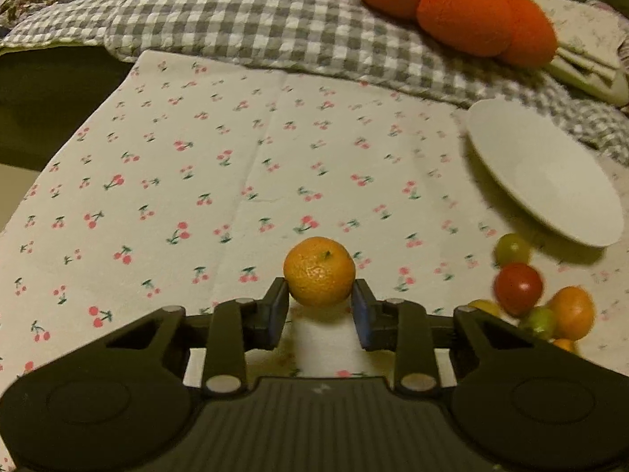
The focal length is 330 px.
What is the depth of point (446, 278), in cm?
21.7
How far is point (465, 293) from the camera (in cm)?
21.1
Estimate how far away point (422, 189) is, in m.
0.27
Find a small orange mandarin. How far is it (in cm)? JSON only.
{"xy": [318, 277], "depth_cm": 14.2}
